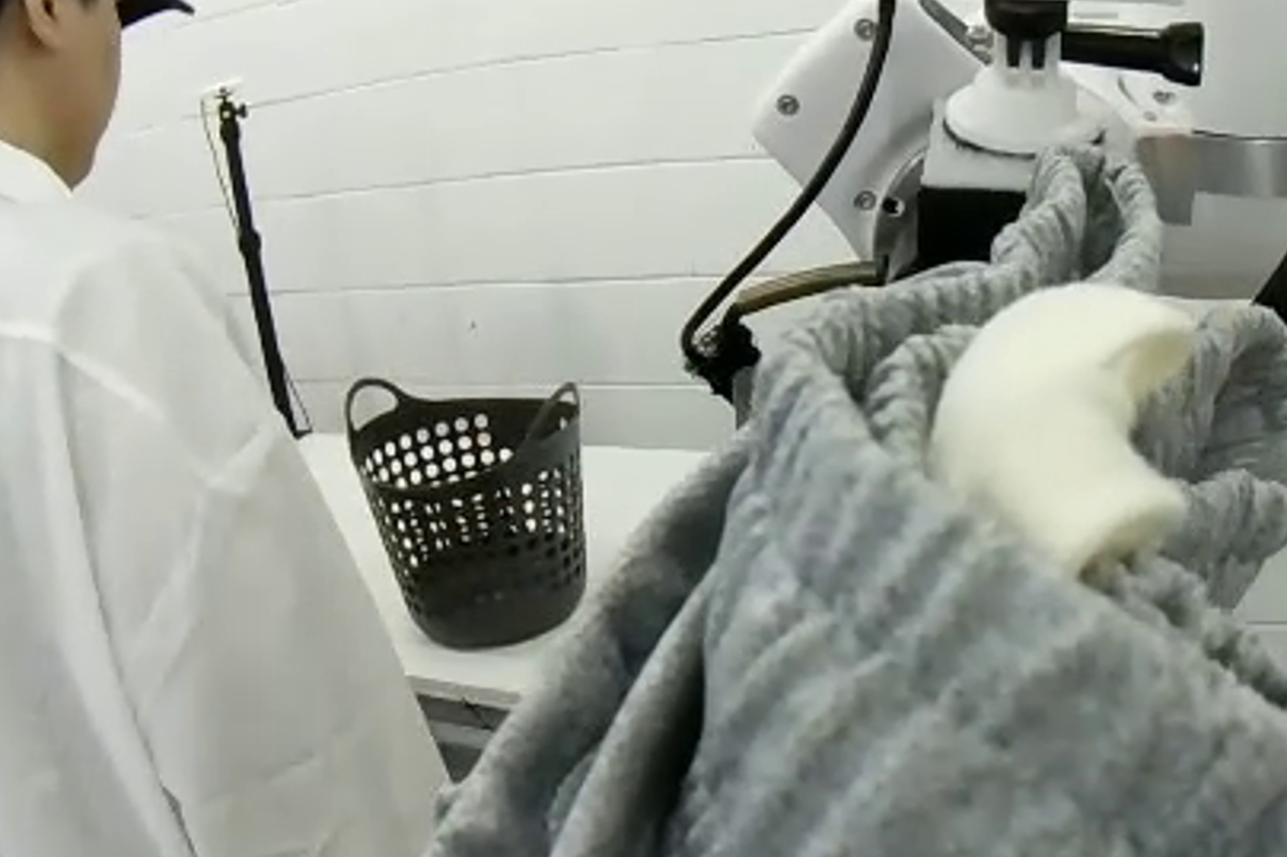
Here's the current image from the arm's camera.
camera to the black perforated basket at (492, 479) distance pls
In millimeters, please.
Approx. 1055 mm
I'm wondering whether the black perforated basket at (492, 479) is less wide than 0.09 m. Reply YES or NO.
NO
